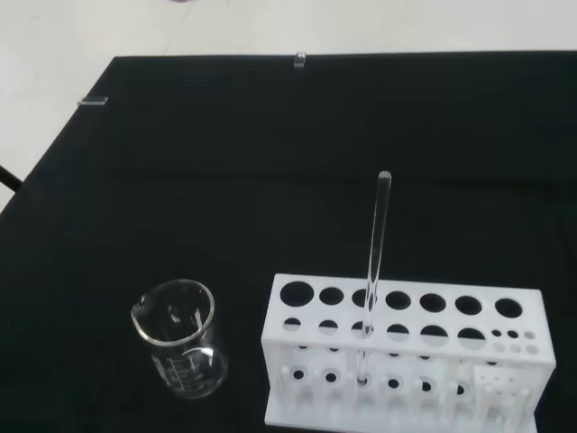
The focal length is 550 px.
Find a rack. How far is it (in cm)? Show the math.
Position in the image: (406, 346)
Endpoints: (263, 350), (554, 365)
Size in pixels = sqrt((554 - 263)^2 + (365 - 350)^2) = 291 px
True size: about 22.6 cm
Distance = focal length * true size / size in pixels = 550 * 22.6 / 291 = 42.7 cm
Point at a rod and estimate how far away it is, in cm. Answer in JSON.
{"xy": [374, 253], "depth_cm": 38.7}
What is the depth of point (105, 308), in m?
0.60
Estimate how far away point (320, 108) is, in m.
0.84
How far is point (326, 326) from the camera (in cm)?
46.4
